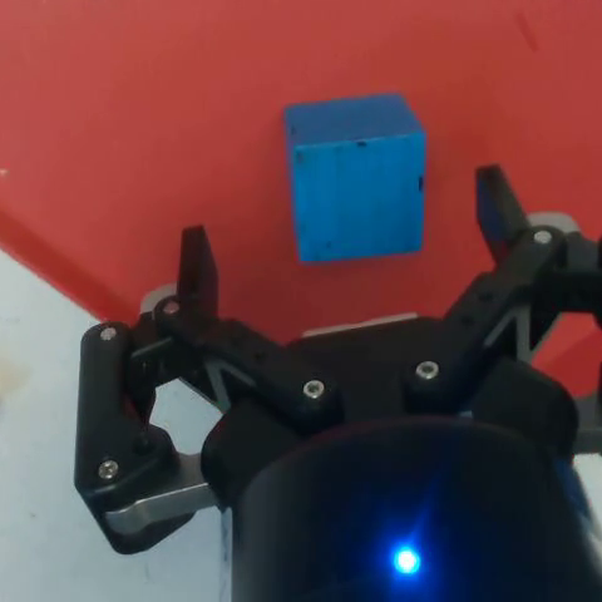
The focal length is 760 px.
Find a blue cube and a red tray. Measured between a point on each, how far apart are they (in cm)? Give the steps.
Blue cube: at (358, 149), depth ≈ 27.7 cm
Red tray: at (82, 128), depth ≈ 32.8 cm
Difference across the image ≈ 11.2 cm
Depth difference = 32.8 − 27.7 = 5.1 cm
Distance = √(difference across the image² + depth difference²) = √(11.2² + 5.1²) = 12.3 cm
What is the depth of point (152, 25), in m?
0.305
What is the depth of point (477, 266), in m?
0.365
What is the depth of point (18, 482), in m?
0.447
